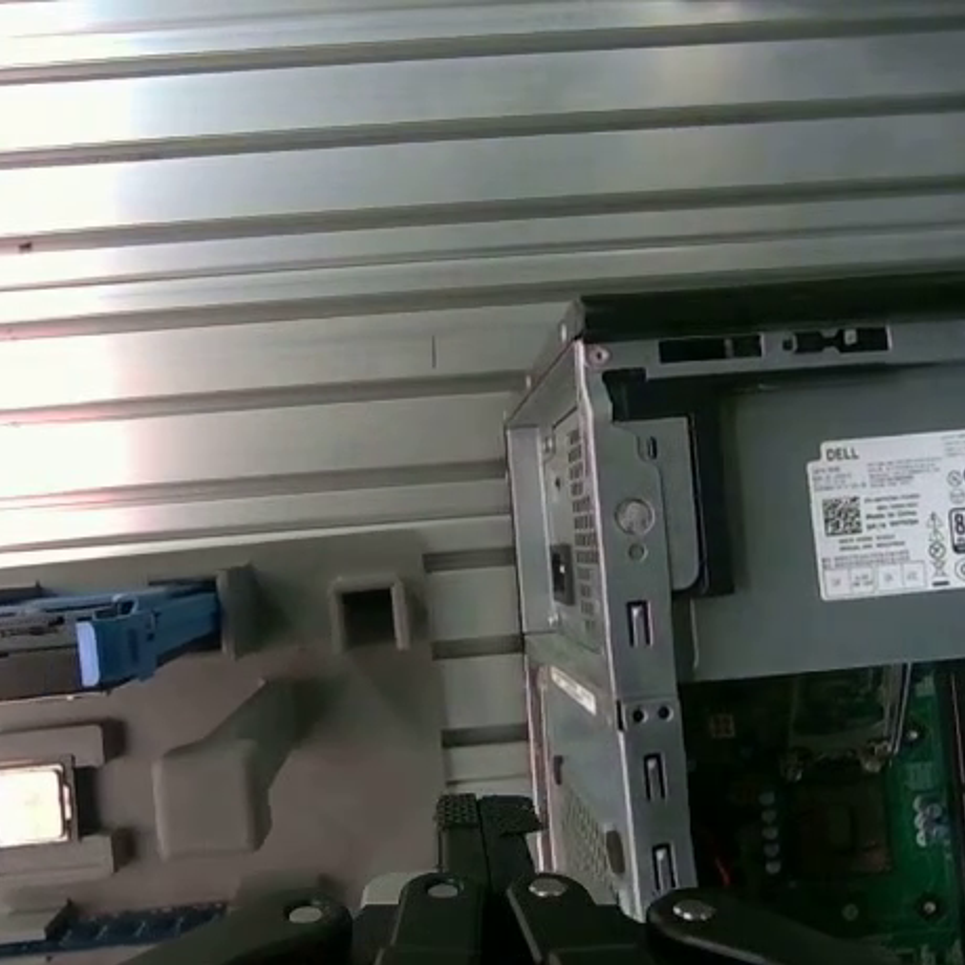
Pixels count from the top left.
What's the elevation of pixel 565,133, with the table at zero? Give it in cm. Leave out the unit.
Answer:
0
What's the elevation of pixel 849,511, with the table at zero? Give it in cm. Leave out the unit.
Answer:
16
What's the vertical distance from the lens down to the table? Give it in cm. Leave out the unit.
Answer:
38
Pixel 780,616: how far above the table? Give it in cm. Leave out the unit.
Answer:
16
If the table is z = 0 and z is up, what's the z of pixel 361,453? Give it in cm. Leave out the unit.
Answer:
0
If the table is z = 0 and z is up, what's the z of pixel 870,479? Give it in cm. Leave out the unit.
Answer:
16
